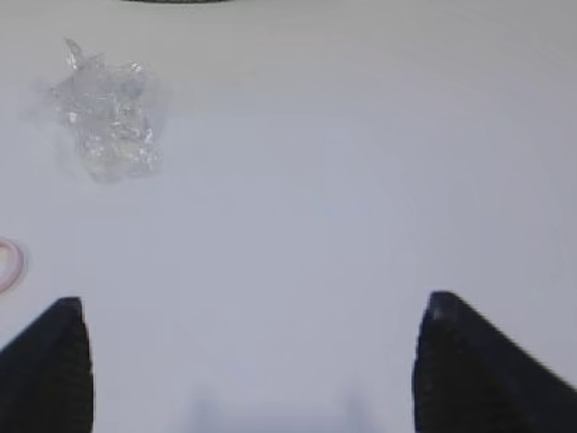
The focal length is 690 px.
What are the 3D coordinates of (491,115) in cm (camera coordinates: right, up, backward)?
(13.1, 6.6, -45.3)

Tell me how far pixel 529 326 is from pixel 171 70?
27.1cm

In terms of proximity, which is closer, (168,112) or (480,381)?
(480,381)

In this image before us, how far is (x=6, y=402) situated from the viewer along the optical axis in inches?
3.32

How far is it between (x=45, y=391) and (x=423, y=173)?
1.156 feet

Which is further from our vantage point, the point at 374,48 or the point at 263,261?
the point at 374,48

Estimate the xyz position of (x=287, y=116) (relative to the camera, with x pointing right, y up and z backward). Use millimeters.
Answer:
(0, 64, -444)

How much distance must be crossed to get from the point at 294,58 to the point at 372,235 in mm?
148

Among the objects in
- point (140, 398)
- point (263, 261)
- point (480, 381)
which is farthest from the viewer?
point (263, 261)

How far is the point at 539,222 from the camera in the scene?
409 mm

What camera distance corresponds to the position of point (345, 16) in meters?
0.50

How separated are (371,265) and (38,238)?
0.18 m

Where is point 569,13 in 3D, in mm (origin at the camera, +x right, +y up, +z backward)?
(205, 149, -513)

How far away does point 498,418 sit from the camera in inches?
3.53

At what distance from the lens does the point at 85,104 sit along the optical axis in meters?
0.44

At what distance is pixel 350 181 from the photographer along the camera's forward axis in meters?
0.42

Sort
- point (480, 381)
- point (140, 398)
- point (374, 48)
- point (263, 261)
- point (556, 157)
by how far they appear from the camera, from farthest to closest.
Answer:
point (374, 48) → point (556, 157) → point (263, 261) → point (140, 398) → point (480, 381)

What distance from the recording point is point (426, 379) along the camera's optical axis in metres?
0.12

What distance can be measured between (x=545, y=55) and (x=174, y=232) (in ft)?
0.94

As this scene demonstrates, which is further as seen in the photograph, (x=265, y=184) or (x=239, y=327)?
(x=265, y=184)

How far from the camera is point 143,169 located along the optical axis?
1.359 feet

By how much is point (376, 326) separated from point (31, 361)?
0.29 metres

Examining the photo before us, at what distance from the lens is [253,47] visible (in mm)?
478
